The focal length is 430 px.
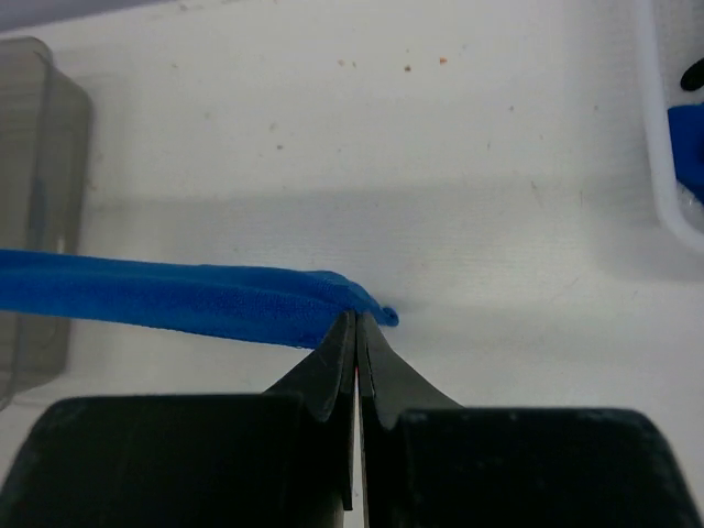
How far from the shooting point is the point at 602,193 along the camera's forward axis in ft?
1.294

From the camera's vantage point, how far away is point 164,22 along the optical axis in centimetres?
54.9

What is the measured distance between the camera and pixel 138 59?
0.555 metres

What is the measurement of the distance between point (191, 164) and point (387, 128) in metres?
0.239

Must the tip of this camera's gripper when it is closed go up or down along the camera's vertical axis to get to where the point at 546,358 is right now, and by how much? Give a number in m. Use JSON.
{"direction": "down", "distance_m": 0.062}

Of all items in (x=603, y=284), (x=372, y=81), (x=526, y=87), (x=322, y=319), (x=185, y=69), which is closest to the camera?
(x=322, y=319)

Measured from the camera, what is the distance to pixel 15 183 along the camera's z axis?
1.932ft

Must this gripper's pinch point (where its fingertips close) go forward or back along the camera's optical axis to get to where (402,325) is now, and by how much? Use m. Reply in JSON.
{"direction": "forward", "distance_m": 0.282}

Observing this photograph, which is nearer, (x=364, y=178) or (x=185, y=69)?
(x=364, y=178)

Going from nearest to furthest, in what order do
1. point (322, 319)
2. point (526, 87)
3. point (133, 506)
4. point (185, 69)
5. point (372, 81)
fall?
point (133, 506), point (322, 319), point (526, 87), point (372, 81), point (185, 69)

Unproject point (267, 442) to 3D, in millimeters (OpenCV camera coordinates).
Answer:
(-7, 13, 32)

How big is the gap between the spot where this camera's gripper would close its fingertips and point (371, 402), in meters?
0.074

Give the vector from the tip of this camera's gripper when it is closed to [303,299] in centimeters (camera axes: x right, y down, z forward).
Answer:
(-2.2, -0.6, 2.3)

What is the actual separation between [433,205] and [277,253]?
0.574 ft

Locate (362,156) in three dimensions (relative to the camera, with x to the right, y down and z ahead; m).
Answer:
(0.002, -0.121, 0.459)

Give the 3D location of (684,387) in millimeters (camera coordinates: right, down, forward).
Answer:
(276, 99, 364)

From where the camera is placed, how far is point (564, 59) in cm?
41.4

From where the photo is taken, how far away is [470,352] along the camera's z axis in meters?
0.412

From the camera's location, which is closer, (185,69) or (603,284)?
(603,284)

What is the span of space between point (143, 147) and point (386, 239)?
1.101 feet

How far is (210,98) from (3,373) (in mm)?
396

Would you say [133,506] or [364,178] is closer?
[133,506]

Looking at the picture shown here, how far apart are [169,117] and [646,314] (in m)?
0.559

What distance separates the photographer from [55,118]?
53.3cm

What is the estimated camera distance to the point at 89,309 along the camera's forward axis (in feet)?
0.662

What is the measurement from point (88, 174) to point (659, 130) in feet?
2.028

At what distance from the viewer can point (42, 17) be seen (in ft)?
1.977
